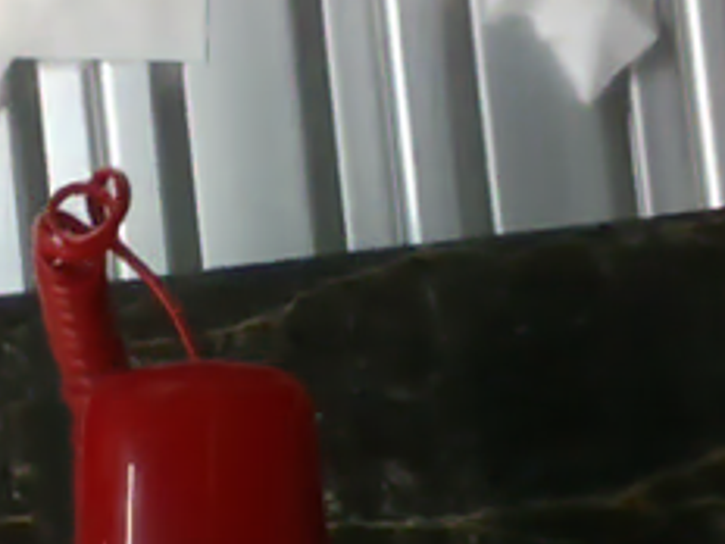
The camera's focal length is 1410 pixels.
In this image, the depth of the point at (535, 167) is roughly 385 millimetres.
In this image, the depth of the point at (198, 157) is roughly 381 millimetres.
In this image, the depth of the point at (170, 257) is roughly 377 millimetres.
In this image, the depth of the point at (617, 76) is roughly 389 millimetres.
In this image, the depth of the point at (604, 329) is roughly 380 millimetres.
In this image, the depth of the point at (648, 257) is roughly 382 millimetres.
